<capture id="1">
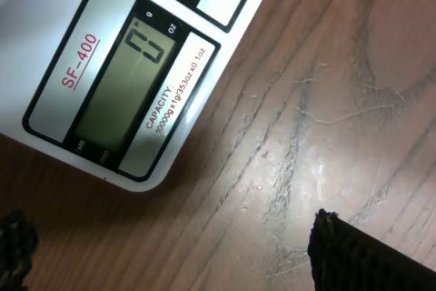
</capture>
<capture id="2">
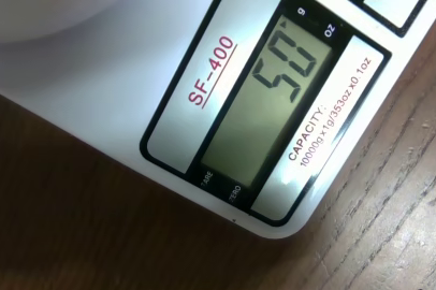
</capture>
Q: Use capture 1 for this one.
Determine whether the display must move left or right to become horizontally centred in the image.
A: right
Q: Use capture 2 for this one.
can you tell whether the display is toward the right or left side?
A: right
